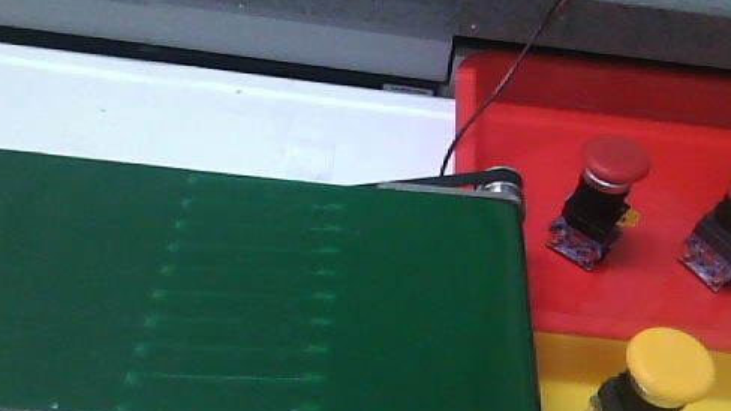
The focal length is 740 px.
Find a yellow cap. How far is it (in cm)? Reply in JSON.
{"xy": [671, 368], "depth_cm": 31.6}
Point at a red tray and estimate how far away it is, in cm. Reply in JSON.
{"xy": [698, 120], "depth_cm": 55.2}
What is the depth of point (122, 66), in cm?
55.4
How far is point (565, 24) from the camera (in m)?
0.496
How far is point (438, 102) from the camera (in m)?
0.555
